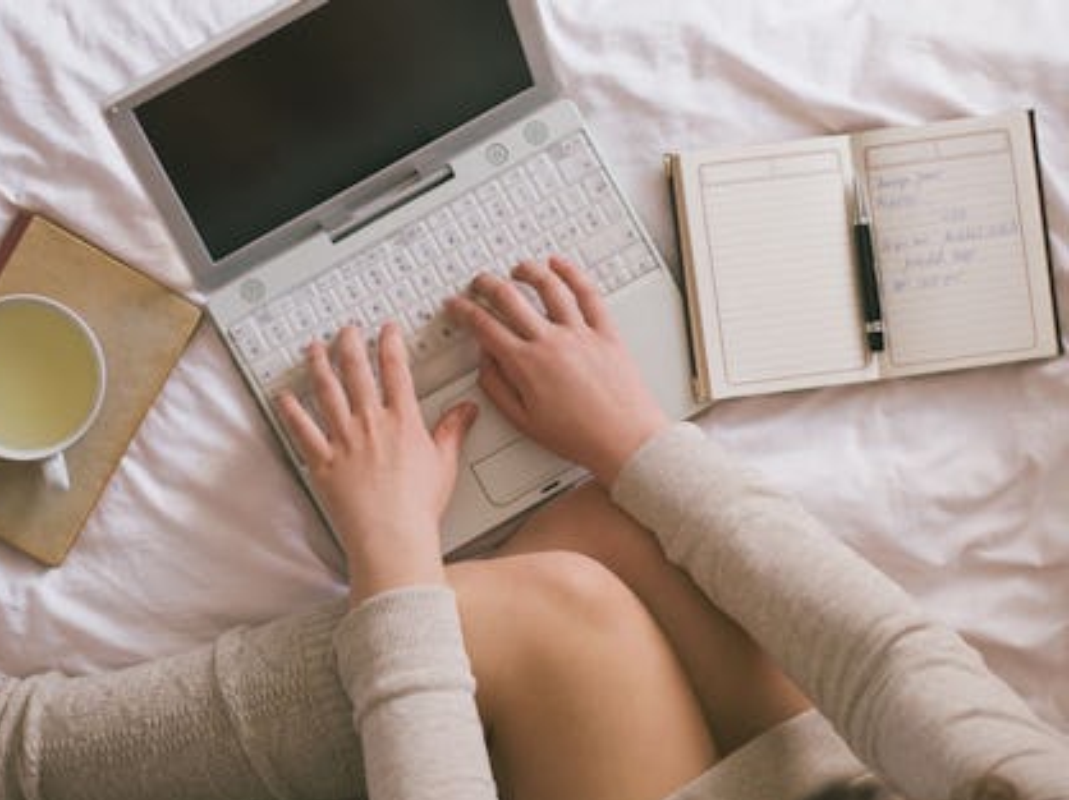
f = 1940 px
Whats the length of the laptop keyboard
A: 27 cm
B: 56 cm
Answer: A
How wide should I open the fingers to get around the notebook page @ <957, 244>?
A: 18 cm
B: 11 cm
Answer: B
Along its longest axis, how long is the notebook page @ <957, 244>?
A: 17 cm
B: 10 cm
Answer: A
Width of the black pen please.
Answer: 1 cm
